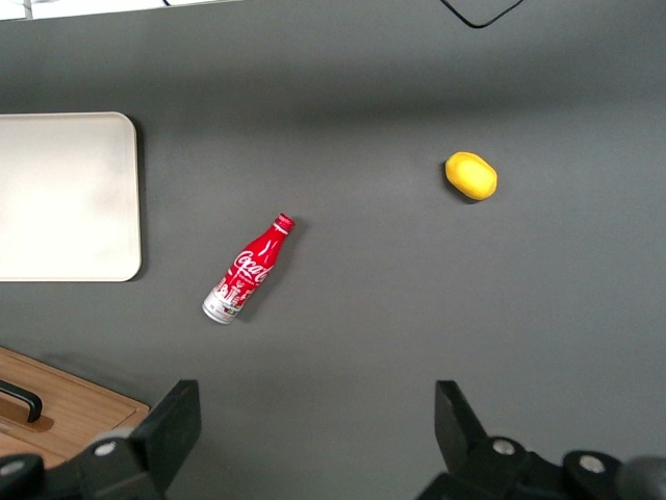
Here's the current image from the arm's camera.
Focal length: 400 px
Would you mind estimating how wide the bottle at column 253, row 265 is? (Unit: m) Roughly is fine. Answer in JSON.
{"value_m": 0.05}
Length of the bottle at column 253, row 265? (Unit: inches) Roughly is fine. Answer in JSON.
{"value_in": 8}
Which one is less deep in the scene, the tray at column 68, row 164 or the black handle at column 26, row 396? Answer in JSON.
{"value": "black handle"}
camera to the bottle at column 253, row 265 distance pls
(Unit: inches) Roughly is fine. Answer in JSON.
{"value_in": 23}
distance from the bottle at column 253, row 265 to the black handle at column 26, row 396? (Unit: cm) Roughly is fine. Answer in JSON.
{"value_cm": 36}
